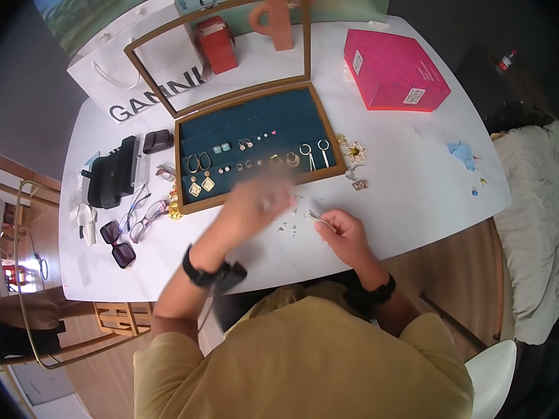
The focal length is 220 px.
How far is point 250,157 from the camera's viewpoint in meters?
0.432

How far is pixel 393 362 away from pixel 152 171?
0.613 metres

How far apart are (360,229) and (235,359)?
28.2cm

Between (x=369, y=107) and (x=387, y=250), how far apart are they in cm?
33.8

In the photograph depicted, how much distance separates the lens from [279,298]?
0.461m

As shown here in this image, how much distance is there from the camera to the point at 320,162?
16.84 inches

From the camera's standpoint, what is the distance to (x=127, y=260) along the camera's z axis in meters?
0.425

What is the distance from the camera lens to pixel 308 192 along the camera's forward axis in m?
0.433

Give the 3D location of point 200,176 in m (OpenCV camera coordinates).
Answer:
(-0.169, -0.071, 0.434)

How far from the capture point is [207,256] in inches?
10.92

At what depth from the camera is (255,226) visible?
0.282m

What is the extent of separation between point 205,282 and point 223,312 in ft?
1.083

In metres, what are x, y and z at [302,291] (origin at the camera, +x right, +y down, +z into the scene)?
(0.050, 0.183, 0.454)

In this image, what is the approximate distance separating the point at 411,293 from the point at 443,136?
3.159 feet

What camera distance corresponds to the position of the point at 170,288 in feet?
0.987

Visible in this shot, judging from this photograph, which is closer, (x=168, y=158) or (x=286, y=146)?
(x=286, y=146)

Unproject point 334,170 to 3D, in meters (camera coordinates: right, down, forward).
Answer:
(0.109, -0.077, 0.410)

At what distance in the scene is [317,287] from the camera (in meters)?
0.459

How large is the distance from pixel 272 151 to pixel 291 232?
170 mm
